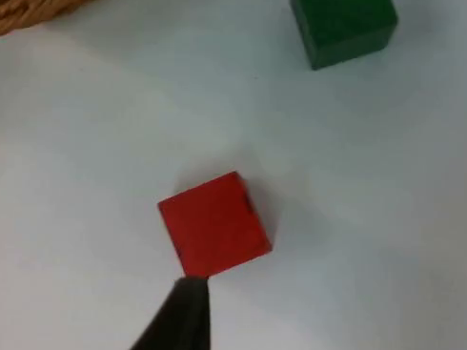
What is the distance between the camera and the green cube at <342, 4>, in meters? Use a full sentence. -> The green cube at <342, 4> has a depth from the camera of 0.323 m.
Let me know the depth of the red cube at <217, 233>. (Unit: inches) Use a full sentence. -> The red cube at <217, 233> has a depth from the camera of 12.5 in.
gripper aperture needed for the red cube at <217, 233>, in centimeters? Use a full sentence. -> To grasp the red cube at <217, 233>, the gripper must open about 4.7 cm.
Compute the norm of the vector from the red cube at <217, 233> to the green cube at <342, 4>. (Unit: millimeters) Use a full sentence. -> In the real scene, the red cube at <217, 233> and the green cube at <342, 4> are separated by 144 mm, point to point.
